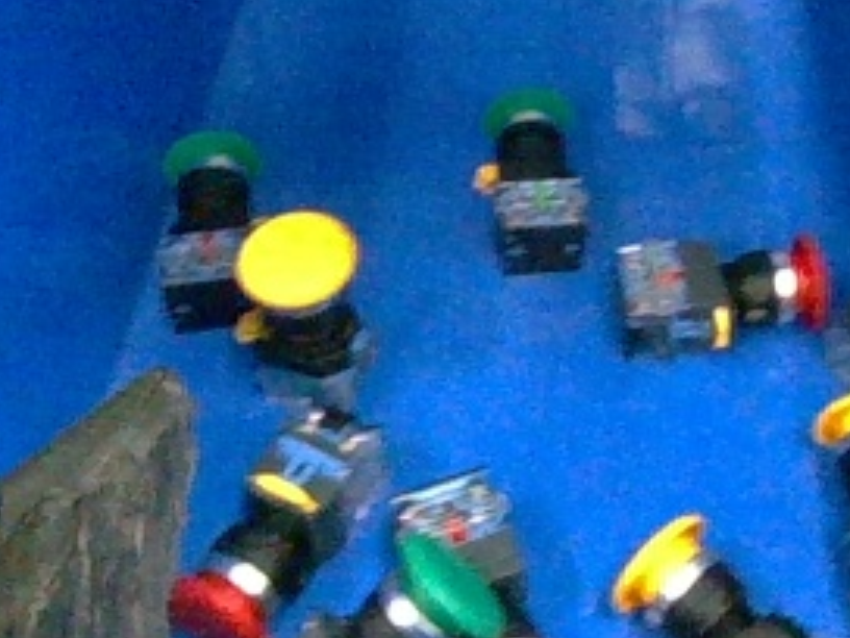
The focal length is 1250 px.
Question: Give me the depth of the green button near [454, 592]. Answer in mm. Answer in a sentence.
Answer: The range from the camera to the green button near [454, 592] is 341 mm.

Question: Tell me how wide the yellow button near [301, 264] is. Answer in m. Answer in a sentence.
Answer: The width across the yellow button near [301, 264] works out to 0.04 m.

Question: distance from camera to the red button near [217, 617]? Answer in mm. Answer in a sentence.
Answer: From the viewpoint of this photo, the red button near [217, 617] is 349 mm away.

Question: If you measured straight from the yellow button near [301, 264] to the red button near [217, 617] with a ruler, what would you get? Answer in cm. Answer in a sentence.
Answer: The distance separating the yellow button near [301, 264] and the red button near [217, 617] is roughly 12 cm.

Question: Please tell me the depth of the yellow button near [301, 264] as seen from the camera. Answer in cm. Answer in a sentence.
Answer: Looking through the camera, the yellow button near [301, 264] is about 43 cm away.

